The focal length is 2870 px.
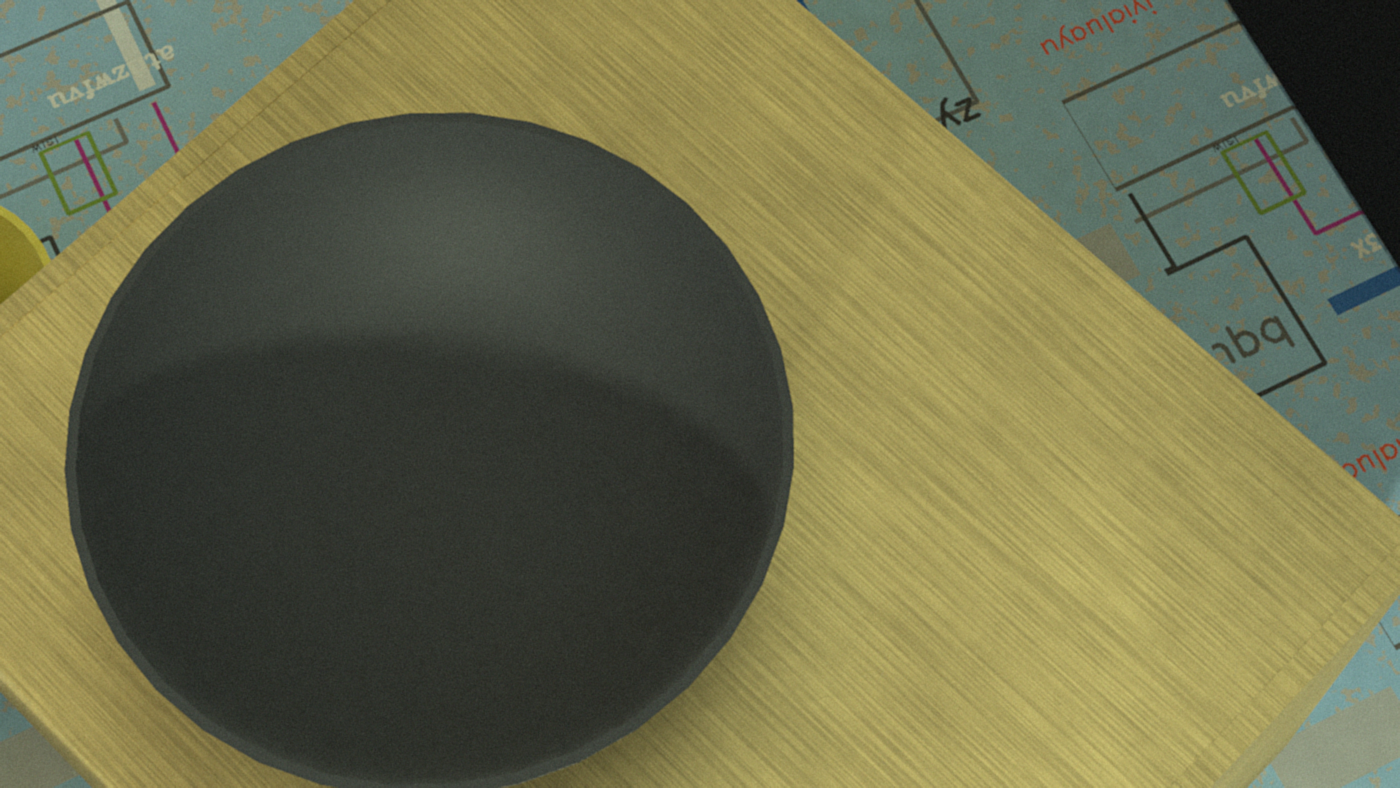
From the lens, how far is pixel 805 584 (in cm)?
82.8

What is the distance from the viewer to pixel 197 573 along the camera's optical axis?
31.81 inches

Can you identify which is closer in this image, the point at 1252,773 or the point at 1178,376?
the point at 1178,376

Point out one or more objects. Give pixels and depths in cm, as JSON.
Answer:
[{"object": "bowl", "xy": [429, 453], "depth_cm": 83.9}]

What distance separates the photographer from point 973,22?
1160mm

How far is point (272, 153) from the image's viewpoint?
2.652 ft

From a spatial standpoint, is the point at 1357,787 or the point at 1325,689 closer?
the point at 1325,689

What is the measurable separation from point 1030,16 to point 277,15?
30.5cm

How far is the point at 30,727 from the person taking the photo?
3.459 ft

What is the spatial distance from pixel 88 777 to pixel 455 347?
0.23m

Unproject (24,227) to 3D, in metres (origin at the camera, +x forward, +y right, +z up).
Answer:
(1.016, -0.239, 0.059)

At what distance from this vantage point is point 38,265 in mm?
1025

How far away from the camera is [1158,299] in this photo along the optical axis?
1.11 meters

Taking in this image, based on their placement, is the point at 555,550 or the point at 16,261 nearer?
the point at 555,550

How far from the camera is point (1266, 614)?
32.45 inches

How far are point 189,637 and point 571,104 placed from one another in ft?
0.68

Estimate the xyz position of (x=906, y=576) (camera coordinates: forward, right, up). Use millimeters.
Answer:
(829, 60, -53)

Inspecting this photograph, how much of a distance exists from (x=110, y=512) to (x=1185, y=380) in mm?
314
